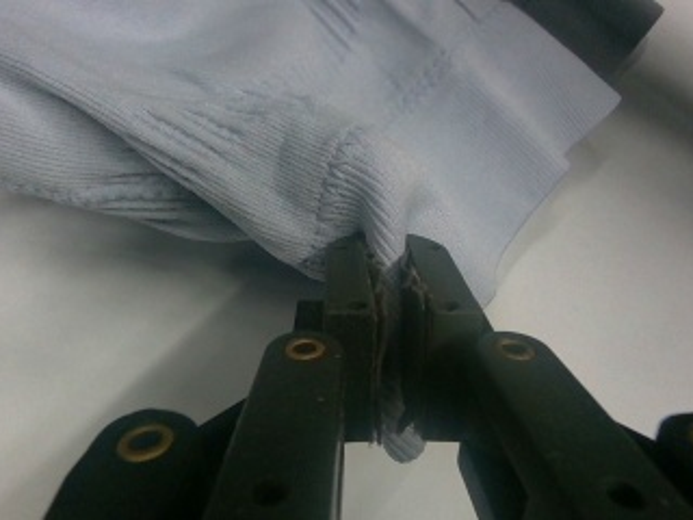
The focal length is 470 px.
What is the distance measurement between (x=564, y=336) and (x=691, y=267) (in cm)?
7.6

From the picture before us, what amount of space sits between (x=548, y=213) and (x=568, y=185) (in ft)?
0.064

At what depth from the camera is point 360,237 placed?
10.4 centimetres

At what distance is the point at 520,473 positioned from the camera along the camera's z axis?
57mm

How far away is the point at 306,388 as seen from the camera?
0.211 feet

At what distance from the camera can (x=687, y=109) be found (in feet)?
0.789

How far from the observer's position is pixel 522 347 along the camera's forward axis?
0.073 meters

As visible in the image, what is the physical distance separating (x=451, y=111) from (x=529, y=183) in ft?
0.121

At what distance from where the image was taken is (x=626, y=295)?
185 mm

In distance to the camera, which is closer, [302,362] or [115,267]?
[302,362]

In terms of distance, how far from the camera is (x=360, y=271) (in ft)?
0.301

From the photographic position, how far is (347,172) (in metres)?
0.098

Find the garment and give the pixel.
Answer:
(237, 120)

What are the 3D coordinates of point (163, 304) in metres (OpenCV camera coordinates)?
(-0.056, 0.014, 0.144)

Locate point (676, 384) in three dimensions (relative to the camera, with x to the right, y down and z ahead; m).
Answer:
(0.122, 0.046, 0.174)

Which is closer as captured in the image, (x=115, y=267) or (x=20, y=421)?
(x=20, y=421)

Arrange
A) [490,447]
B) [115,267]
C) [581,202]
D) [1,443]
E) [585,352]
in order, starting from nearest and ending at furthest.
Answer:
[490,447] → [1,443] → [115,267] → [585,352] → [581,202]

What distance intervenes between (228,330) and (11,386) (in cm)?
6.0
